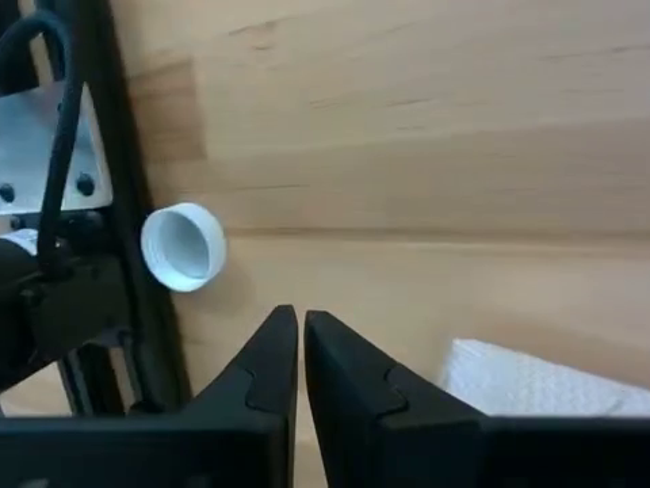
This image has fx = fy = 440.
How far should the jaws open to grab the small white cap at 184,247? roughly 0.038 metres
